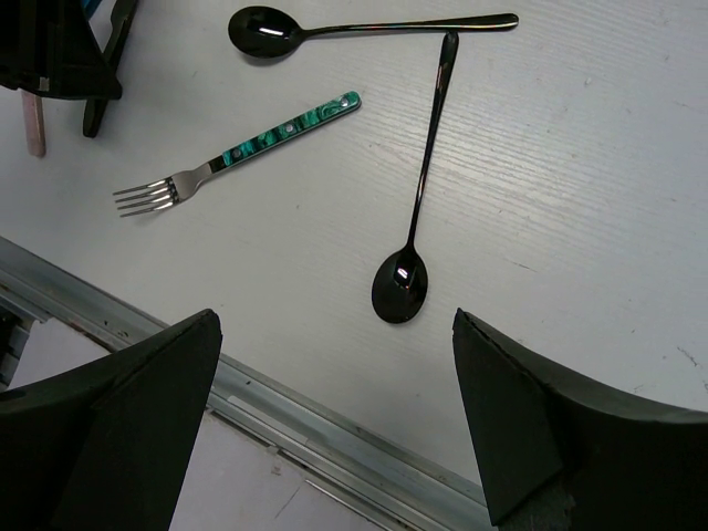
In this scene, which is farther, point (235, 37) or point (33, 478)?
point (235, 37)

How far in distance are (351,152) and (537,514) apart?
11.08 inches

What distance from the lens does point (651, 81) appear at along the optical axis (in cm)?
27.7

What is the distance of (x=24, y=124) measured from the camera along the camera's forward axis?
1.308ft

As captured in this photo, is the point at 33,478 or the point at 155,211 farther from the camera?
the point at 155,211

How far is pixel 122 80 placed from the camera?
0.373 metres

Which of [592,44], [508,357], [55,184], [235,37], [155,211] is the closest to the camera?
[508,357]

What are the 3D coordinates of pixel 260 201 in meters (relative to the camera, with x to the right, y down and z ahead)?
(-0.074, -0.056, 0.344)

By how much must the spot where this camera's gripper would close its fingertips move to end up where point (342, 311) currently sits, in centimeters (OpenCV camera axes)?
(-0.3, 1.3, 18.0)

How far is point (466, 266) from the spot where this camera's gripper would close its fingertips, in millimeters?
180

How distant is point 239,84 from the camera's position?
1.137ft

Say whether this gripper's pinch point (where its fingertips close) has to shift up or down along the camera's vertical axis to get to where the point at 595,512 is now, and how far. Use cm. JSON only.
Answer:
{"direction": "down", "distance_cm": 2.1}

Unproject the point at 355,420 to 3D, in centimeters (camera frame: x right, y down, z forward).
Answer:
(0.1, 11.3, 32.9)

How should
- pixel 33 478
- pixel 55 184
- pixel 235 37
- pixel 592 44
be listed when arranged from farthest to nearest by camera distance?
pixel 55 184 > pixel 235 37 > pixel 592 44 > pixel 33 478

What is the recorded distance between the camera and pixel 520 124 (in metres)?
0.296

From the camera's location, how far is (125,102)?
37.3cm

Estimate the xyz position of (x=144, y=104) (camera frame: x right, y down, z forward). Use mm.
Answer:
(-180, -144, 368)

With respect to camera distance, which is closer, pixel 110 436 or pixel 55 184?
pixel 110 436

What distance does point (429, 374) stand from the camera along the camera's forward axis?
0.315 m

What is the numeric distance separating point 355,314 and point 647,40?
267 mm

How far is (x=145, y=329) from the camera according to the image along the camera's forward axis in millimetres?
376

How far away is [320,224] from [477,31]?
0.578ft

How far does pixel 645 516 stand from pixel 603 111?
295 mm

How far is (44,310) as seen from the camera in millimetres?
404

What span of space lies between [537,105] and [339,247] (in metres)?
0.170

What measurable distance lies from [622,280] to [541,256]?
53 millimetres

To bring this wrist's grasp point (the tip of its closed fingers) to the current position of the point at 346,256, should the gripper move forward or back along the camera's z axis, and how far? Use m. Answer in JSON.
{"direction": "forward", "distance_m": 0.178}
